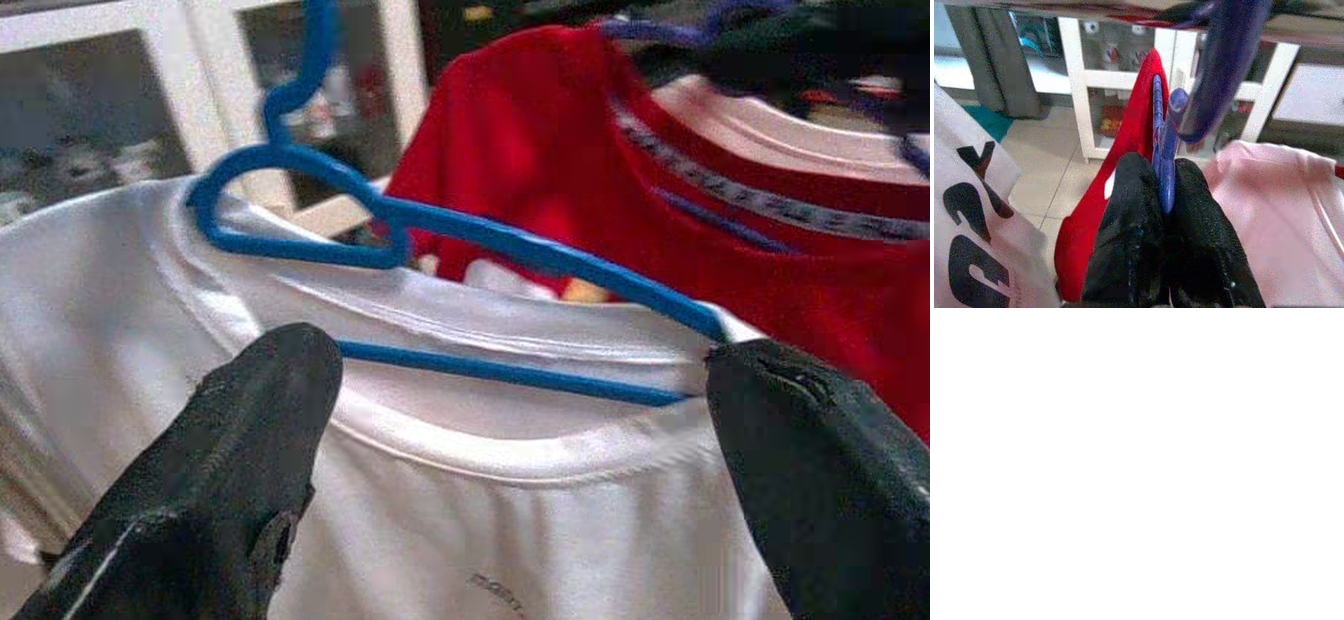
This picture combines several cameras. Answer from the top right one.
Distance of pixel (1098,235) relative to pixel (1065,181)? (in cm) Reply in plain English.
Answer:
distance from pixel (1065,181) to pixel (1098,235) is roughly 110.2cm
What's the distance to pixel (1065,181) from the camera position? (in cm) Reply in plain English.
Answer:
Pixel (1065,181) appears at a camera distance of 111.4cm.
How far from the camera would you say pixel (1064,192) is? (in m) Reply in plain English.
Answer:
The range from the camera to pixel (1064,192) is 1.075m.
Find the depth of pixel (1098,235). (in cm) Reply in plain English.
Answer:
Pixel (1098,235) sits 6.1cm from the camera.
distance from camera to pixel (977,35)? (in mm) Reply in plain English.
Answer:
From where the picture was taken, pixel (977,35) is about 1050mm away.
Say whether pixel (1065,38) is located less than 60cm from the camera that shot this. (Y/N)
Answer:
N
